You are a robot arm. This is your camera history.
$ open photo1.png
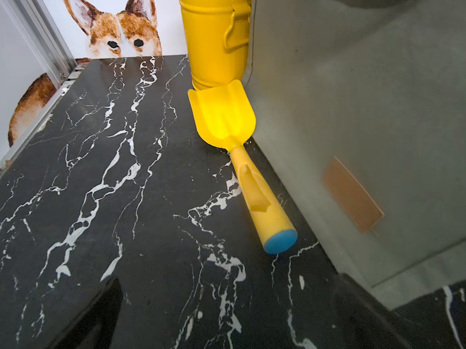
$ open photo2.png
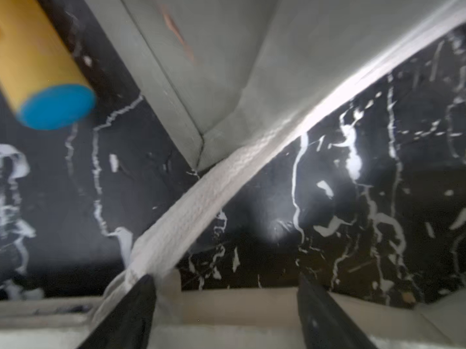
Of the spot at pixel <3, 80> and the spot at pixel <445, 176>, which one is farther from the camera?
spot at pixel <445, 176>
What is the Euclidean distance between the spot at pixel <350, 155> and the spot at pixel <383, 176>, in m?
0.023
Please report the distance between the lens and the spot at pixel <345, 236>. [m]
0.124
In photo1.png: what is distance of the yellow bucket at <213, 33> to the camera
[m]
0.229
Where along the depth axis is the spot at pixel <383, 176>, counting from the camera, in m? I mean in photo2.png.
0.122
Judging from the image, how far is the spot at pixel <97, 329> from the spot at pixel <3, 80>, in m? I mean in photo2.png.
0.084
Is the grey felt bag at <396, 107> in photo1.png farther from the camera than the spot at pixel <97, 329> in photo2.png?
Yes.
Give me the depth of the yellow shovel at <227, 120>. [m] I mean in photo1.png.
0.242
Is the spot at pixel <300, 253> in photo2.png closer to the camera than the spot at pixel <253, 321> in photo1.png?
Yes.
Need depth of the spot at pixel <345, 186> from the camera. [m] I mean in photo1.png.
0.161
